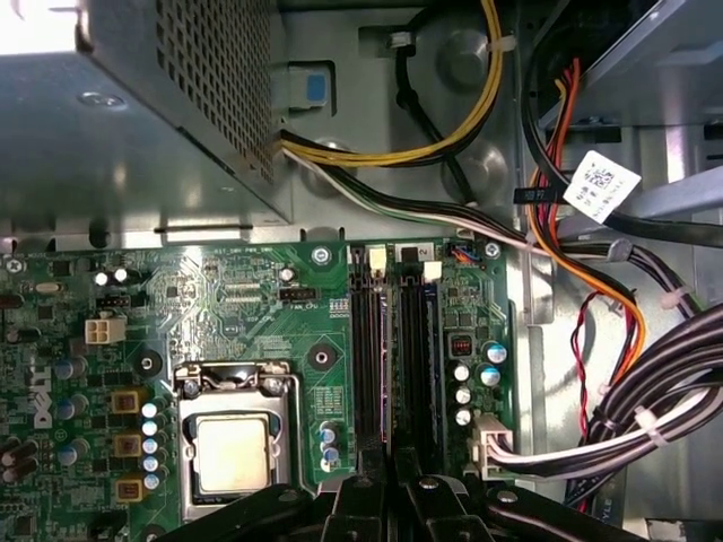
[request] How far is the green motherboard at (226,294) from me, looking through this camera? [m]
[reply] Depth: 0.191 m.
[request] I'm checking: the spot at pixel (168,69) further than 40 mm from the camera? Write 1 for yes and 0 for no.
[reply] 1
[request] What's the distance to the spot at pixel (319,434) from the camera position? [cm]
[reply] Depth: 18.8 cm.
